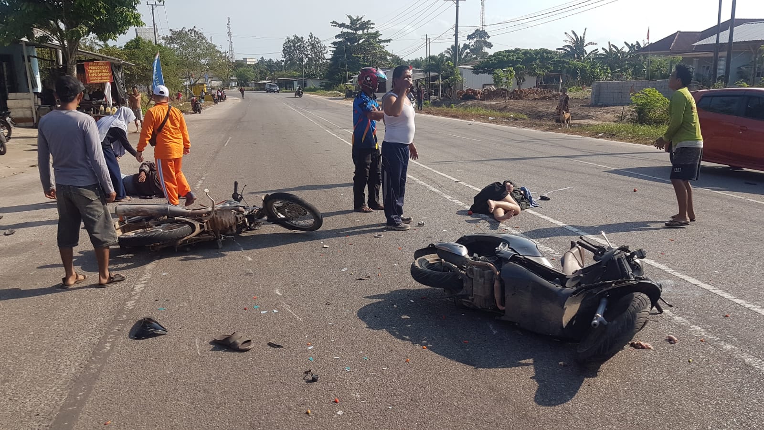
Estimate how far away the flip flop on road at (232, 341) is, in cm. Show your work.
Endpoints: (215, 337), (252, 347)
Actual size: about 27.4 cm
Size in pixels = sqrt((252 - 215)^2 + (347 - 337)^2) = 38 px
Focal length: about 530 px
Distance = focal length * actual size / size in pixels = 530 * 27.4 / 38 = 382.2 cm
